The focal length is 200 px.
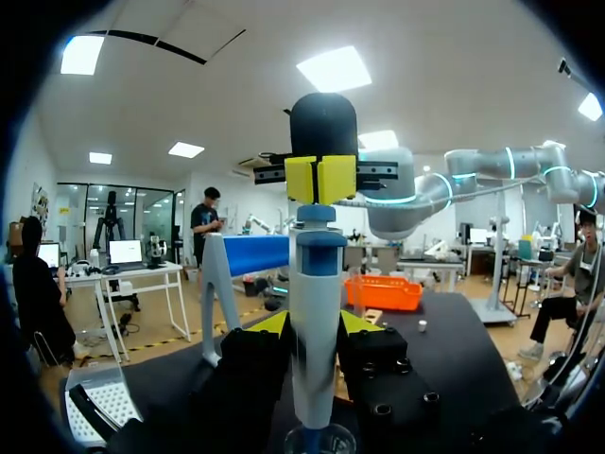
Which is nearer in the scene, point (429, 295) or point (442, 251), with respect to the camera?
point (429, 295)

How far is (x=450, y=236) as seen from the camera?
4439mm

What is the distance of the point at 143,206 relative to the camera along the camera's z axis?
4.004 metres

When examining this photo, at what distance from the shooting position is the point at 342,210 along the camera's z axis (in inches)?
236.33

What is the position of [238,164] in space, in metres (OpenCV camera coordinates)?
(-1.666, -1.647, 4.126)

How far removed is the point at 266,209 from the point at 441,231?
5236 millimetres

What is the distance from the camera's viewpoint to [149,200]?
4187mm

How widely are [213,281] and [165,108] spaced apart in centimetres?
281.5

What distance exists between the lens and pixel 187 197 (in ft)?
13.925

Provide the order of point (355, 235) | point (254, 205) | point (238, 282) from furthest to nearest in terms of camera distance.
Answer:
point (254, 205) > point (355, 235) > point (238, 282)

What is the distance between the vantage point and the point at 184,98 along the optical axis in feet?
5.310

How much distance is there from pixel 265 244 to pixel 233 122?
9.239 feet

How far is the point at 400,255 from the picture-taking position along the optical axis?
3882 millimetres

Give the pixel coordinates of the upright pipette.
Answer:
(314, 285)

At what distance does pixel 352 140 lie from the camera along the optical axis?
175mm

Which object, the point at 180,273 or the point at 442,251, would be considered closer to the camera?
the point at 442,251

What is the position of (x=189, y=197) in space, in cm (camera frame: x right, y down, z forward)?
(-300.6, -97.1, 419.4)

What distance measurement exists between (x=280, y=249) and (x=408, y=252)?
8.502 feet
